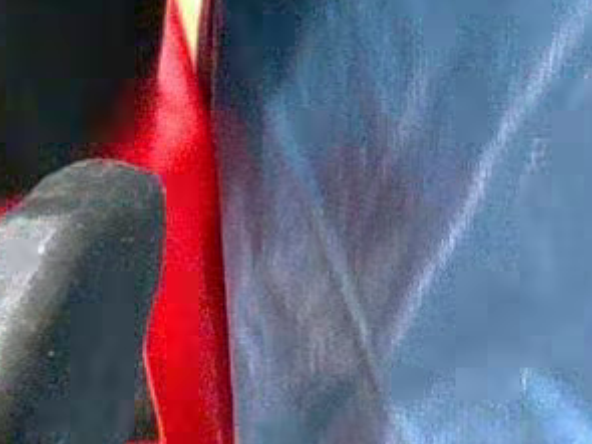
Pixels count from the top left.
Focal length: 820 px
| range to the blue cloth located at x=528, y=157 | 20 cm |
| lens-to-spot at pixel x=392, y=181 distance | 26 cm |
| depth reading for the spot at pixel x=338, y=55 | 28 cm |
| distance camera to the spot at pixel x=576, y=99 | 19 cm |
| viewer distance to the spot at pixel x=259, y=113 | 35 cm |
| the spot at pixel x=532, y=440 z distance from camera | 23 cm |
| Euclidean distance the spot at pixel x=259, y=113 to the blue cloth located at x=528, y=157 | 17 cm |
